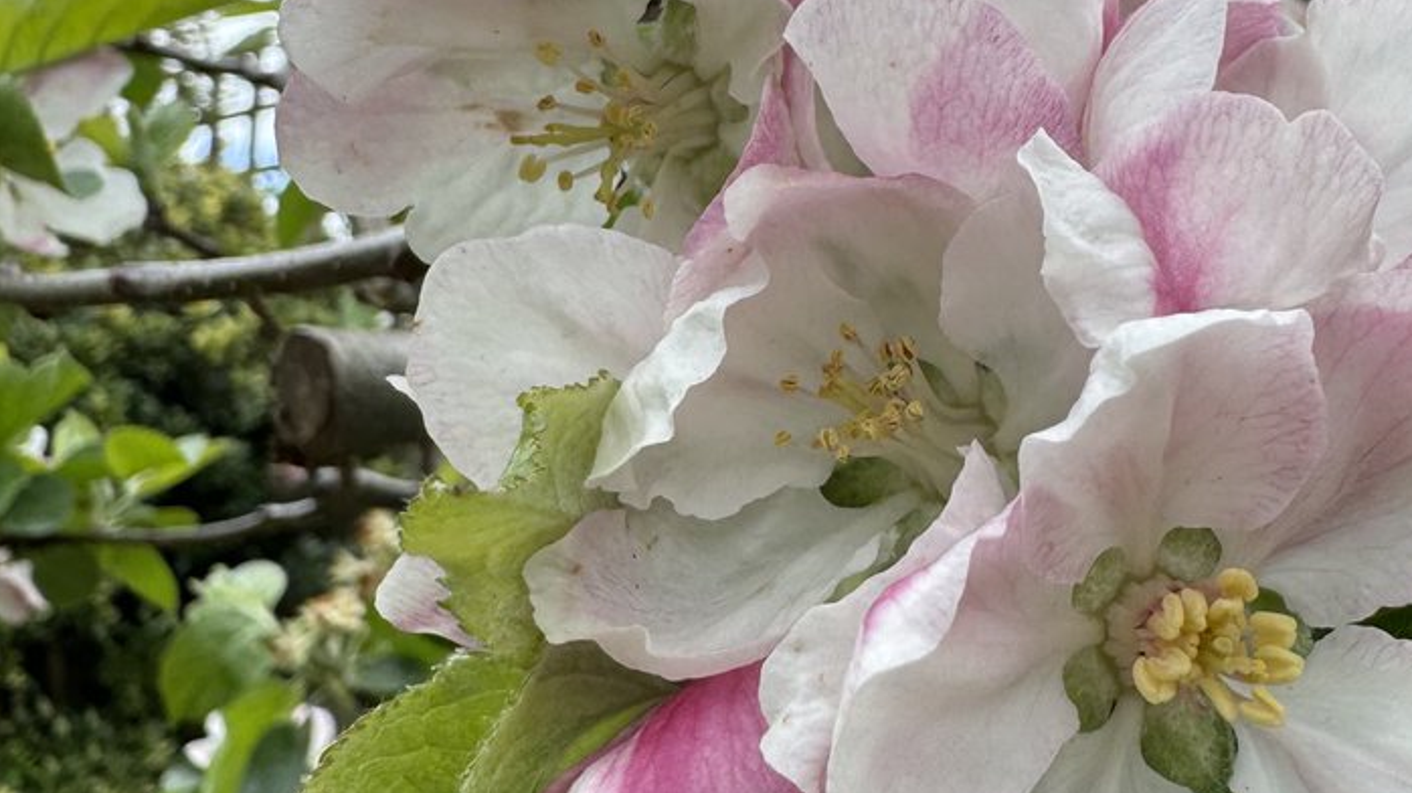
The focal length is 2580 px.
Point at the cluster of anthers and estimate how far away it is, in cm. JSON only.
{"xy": [1218, 648], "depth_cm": 17.4}
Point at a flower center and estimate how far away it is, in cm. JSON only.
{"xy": [615, 124], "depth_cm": 20.4}
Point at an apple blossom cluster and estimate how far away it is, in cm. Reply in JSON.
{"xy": [941, 286], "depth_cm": 18.8}
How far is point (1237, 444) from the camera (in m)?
0.172
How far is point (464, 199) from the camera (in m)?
0.223
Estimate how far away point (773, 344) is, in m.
0.190
